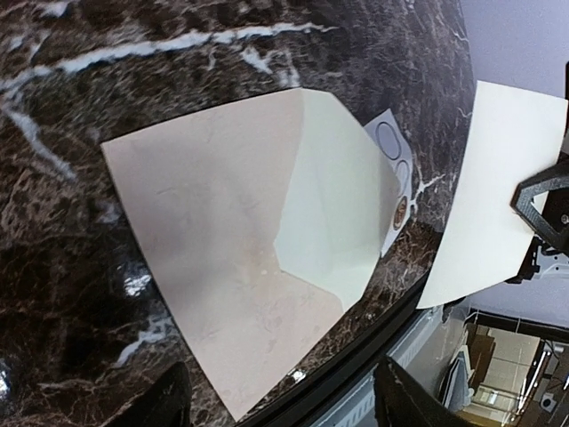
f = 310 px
Teleop check — nudging the hand 3.9 cm forward, would it still be short of the envelope at (260, 199)?
Answer:
yes
how do i move the hand so it points straight at the envelope at (260, 199), left/right and up/down
Answer in centimeters.
Answer:
It needs 1.1 cm left and 3.3 cm up.
